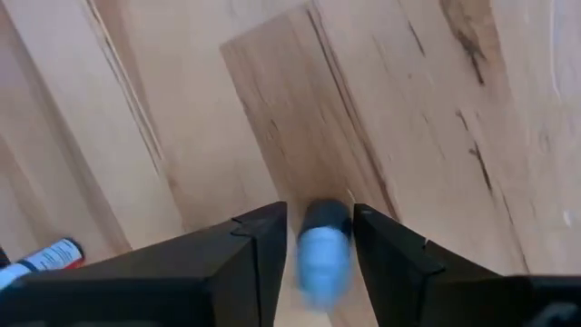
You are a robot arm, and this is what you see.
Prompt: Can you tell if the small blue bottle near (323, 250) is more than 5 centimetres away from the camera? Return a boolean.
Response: True

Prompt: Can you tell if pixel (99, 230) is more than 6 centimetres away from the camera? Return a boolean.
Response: True

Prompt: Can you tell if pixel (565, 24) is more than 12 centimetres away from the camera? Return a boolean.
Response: False

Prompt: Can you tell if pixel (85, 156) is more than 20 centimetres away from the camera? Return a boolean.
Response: False

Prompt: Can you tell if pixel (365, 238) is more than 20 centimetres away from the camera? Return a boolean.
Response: False

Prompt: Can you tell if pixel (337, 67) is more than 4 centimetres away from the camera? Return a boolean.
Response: True

